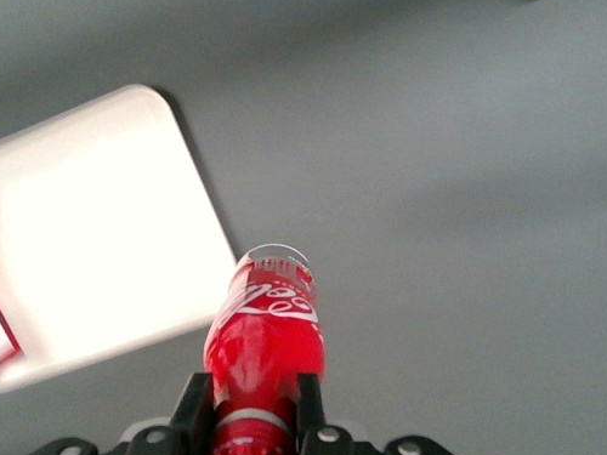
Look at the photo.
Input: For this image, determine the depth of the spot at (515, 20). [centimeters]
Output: I'd estimate 44.9 cm.
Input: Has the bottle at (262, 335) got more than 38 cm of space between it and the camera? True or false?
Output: False.
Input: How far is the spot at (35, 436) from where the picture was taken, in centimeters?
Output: I'd say 56.8 cm.
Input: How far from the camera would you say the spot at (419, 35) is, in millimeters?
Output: The depth is 454 mm.
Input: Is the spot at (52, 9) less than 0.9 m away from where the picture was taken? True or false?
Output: True.
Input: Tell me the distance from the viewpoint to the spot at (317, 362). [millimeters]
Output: 163 mm.
